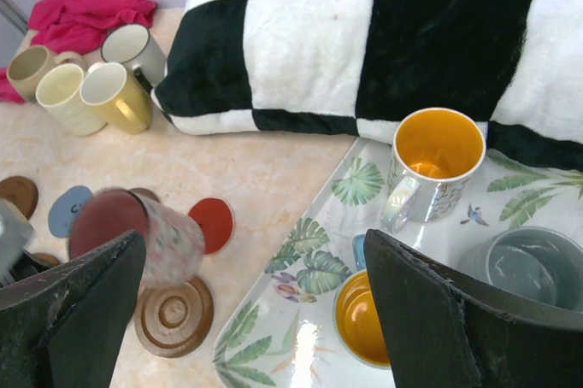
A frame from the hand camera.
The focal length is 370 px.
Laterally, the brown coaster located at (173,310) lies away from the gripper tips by 0.114 m left.
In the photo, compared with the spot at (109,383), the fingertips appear higher.
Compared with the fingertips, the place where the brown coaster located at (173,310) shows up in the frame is lower.
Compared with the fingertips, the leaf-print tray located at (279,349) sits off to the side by 0.024 m right.
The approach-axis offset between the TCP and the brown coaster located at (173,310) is 0.108 m.
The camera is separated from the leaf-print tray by 0.439 m.
